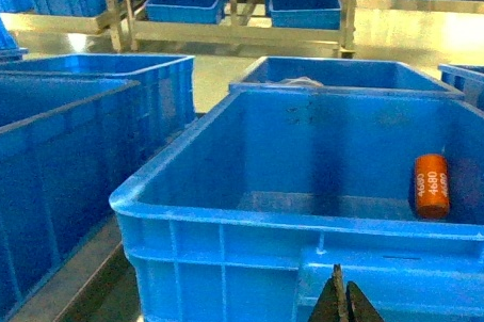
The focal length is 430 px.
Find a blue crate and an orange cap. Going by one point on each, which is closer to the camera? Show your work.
Blue crate: pixel (279, 189), depth ≈ 65.0 cm
Orange cap: pixel (432, 194), depth ≈ 56.6 cm
Compare the depths: 56.6 < 65.0
Closer: orange cap
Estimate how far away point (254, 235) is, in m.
0.224
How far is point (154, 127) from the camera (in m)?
0.804
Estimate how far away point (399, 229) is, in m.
0.213
